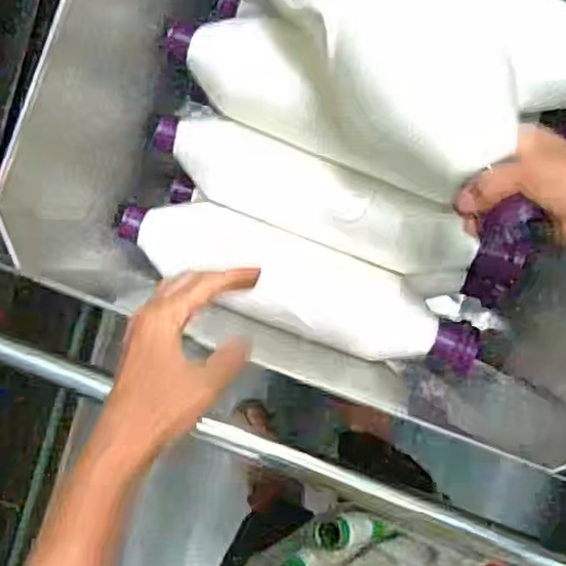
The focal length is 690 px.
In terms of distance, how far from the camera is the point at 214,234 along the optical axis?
0.811 m

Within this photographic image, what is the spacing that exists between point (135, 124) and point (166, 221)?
0.384ft

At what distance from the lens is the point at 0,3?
2.028 feet

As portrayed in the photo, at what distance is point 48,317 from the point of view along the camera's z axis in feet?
2.279

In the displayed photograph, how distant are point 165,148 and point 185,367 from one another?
0.465 meters

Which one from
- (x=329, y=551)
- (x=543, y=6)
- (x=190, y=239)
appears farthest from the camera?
(x=190, y=239)

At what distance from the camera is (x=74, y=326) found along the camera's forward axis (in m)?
0.719

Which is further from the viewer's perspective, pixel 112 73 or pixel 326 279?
pixel 326 279

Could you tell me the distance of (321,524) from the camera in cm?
53.4

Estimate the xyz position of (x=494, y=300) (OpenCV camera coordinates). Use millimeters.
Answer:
(271, 23, 888)

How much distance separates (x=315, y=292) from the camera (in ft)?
2.689

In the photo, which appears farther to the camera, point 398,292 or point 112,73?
point 398,292

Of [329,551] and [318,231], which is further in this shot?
[318,231]

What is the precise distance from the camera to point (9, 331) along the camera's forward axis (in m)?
0.658

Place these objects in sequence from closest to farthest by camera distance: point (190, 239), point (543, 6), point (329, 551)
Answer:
point (329, 551), point (543, 6), point (190, 239)

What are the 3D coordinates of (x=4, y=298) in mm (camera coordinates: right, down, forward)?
(-268, 15, 659)

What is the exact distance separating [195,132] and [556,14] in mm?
397

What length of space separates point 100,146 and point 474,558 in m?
0.546

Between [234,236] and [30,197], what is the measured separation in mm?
271

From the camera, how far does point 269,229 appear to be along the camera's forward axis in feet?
2.652

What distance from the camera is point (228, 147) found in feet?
2.532

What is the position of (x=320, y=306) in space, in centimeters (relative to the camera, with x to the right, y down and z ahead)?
(4.4, 2.7, 82.1)

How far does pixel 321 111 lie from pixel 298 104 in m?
0.031
